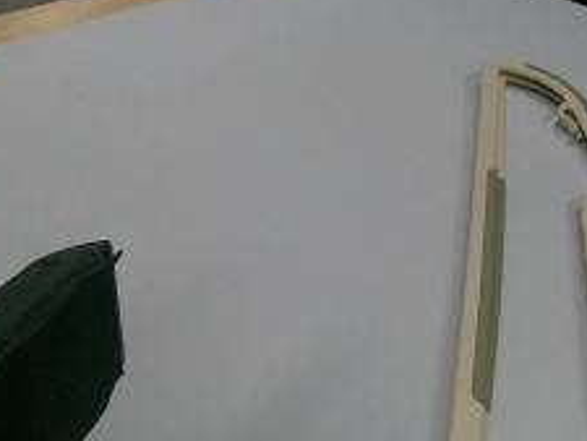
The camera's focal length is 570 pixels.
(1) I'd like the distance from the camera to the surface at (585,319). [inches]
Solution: 9.7 in
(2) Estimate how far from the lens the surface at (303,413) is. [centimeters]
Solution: 20.7 cm
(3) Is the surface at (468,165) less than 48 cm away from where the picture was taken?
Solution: Yes
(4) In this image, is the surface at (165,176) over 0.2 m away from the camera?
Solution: Yes
